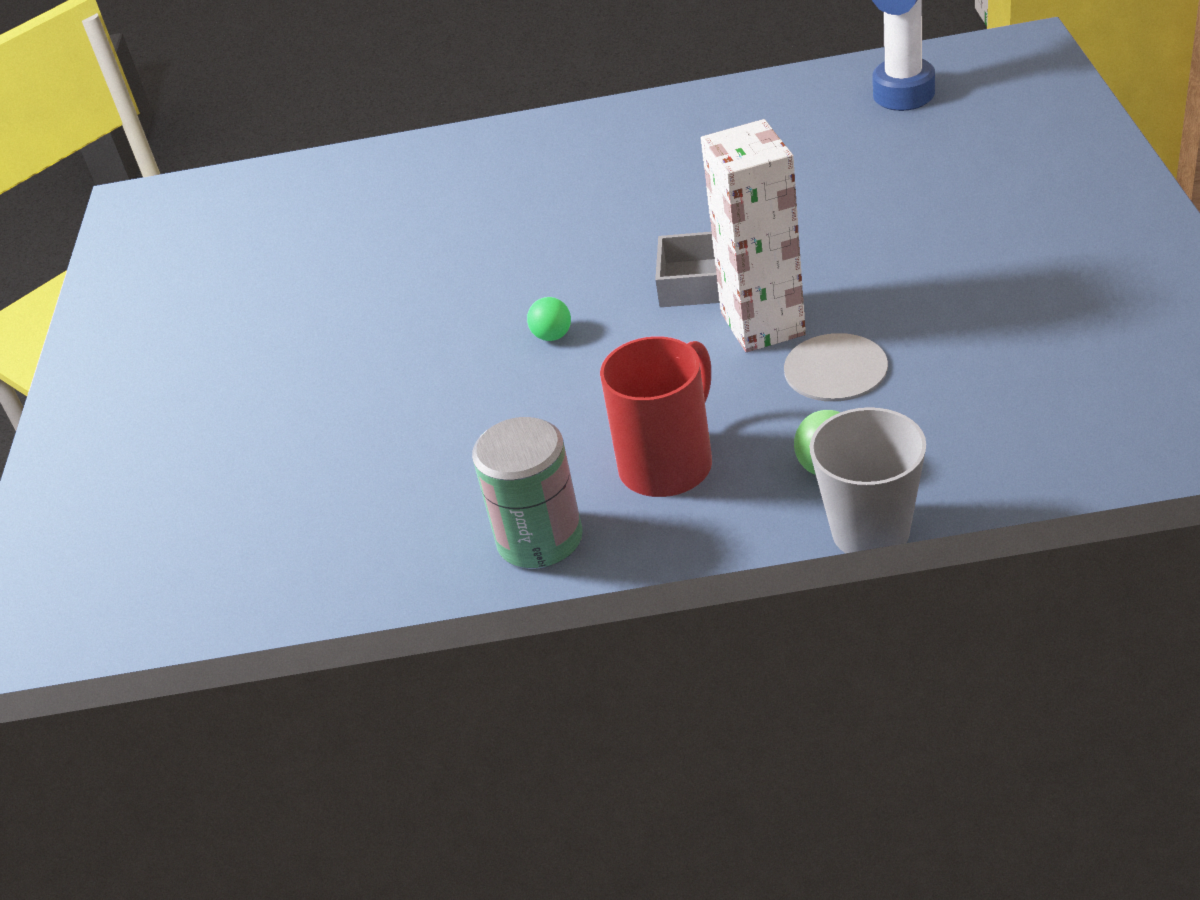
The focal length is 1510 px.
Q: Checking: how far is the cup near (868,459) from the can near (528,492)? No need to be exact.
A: About 1 foot
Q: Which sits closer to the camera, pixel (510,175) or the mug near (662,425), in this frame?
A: The mug near (662,425)
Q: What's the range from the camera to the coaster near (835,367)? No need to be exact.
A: About 5 feet
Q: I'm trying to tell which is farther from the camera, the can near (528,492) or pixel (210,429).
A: Pixel (210,429)
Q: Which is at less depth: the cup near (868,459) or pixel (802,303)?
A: The cup near (868,459)
